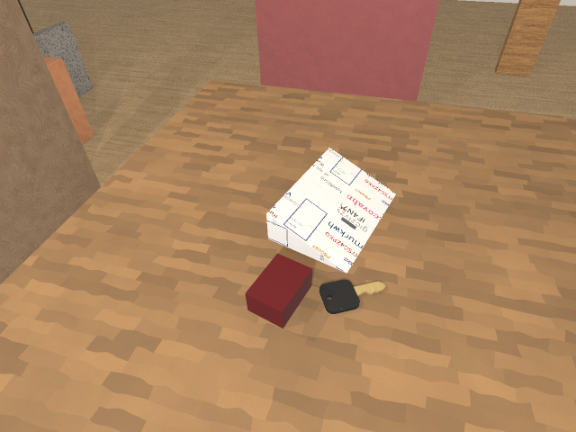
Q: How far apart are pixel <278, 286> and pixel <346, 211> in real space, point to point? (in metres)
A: roughly 0.10 m
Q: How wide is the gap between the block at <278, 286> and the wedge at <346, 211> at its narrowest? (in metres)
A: roughly 0.02 m
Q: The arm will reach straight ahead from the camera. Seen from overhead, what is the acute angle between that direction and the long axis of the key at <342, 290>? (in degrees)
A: roughly 77 deg
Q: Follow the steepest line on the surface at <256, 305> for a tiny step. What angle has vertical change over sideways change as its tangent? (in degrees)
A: roughly 90 deg
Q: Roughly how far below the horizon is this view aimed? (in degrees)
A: roughly 43 deg
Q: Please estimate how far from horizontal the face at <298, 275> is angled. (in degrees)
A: roughly 0 deg
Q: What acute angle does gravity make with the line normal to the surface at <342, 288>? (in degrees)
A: roughly 0 deg
